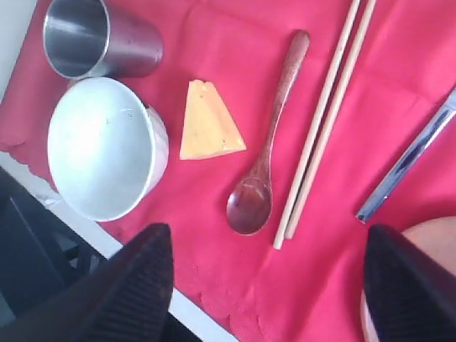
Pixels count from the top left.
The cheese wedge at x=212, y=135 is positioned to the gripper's left.
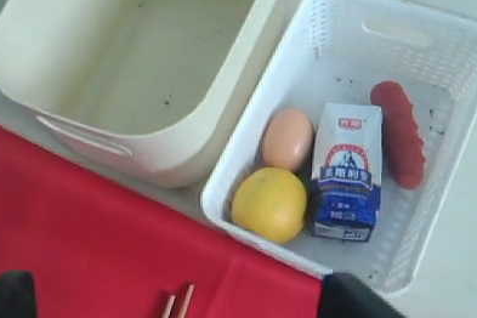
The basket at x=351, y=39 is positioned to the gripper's right.
